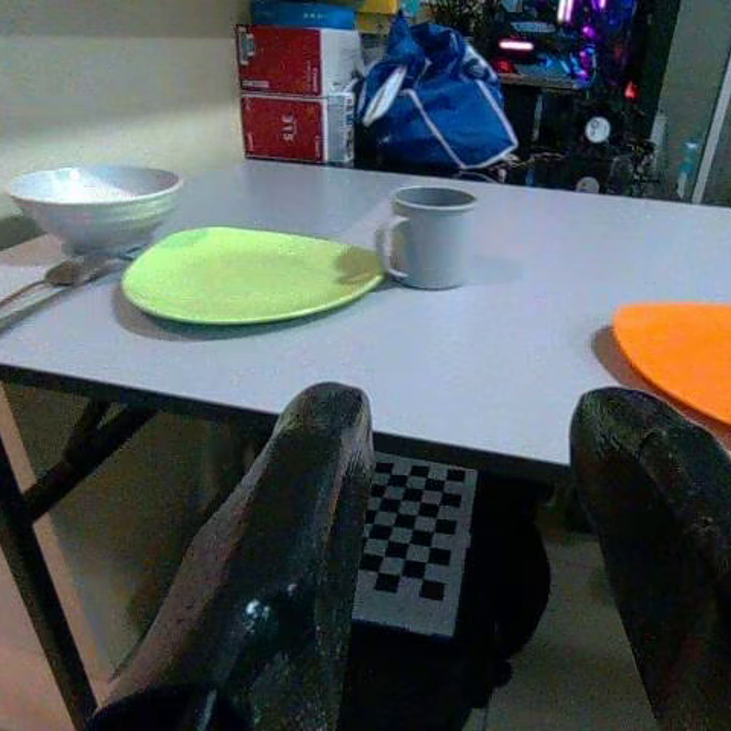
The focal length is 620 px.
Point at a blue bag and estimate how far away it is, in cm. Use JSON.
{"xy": [433, 105], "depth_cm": 99.9}
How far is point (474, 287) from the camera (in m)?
0.553
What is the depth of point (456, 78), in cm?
100.9
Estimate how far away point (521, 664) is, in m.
0.961
